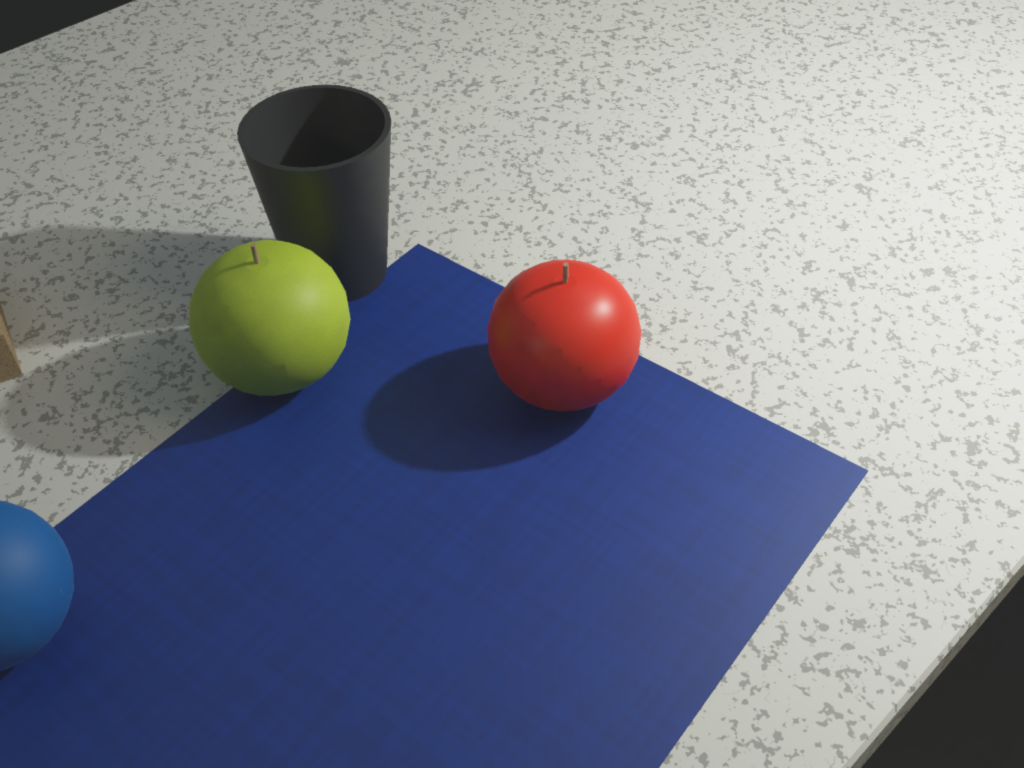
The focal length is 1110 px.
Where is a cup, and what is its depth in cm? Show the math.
Pixel: (327, 195)
Endpoints: (258, 193), (388, 193)
Size in the image = 388 - 258 = 130 px
Real size ≈ 6.3 cm
Distance from the camera = focal length × real size / size in the image = 1110 × 6.3 / 130 = 53.8 cm
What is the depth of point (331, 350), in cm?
51.7
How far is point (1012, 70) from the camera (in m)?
0.736
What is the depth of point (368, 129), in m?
0.566
